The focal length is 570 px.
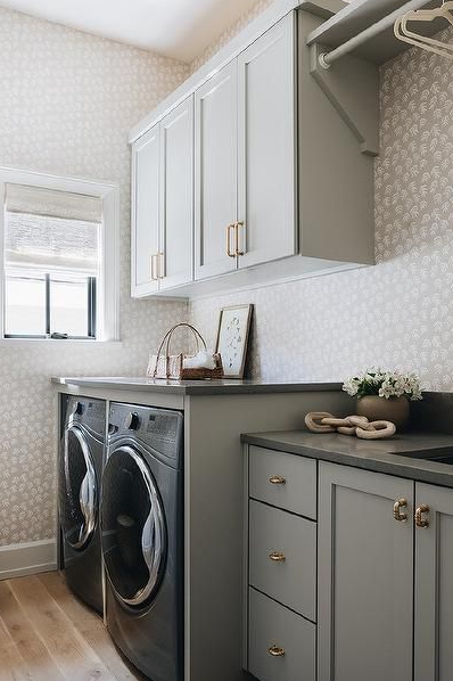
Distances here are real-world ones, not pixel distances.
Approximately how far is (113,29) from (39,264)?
4.60 feet

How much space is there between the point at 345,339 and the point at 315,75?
101cm

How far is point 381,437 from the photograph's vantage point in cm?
177

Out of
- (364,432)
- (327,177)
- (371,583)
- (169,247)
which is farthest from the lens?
(169,247)

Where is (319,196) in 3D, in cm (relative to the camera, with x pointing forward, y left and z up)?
(209, -34, 52)

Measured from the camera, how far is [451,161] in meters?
1.96

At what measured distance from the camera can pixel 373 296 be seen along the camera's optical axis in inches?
88.1

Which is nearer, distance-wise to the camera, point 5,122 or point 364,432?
point 364,432

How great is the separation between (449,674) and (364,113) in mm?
1866

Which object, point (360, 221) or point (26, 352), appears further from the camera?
point (26, 352)

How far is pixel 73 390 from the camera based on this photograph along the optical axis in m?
2.81

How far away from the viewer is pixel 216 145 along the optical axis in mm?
2518

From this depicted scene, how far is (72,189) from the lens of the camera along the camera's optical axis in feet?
10.6

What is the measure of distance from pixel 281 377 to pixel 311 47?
138 centimetres

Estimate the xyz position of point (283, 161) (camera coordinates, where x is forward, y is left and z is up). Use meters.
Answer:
(2.09, -0.21, 0.65)

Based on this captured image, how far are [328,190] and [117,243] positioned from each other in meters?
1.60

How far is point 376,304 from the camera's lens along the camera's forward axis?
2.23m

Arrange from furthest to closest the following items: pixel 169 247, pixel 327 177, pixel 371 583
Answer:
pixel 169 247 > pixel 327 177 > pixel 371 583

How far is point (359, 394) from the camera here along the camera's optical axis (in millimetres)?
2019

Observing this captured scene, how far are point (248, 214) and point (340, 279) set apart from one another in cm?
47

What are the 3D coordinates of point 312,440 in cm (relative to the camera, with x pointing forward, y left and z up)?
(174, -26, -30)

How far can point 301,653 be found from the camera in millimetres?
1604

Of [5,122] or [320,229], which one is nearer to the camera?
[320,229]
